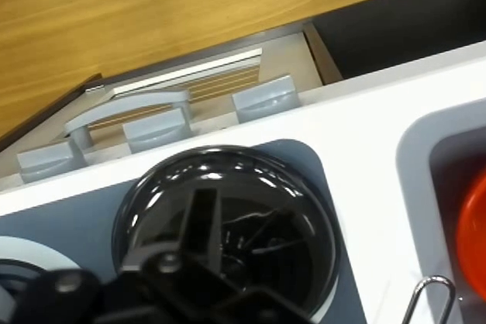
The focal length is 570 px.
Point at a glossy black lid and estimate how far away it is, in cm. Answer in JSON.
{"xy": [280, 246], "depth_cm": 29.5}
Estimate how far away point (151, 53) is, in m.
0.77
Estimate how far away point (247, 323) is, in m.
0.09
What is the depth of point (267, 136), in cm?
28.4
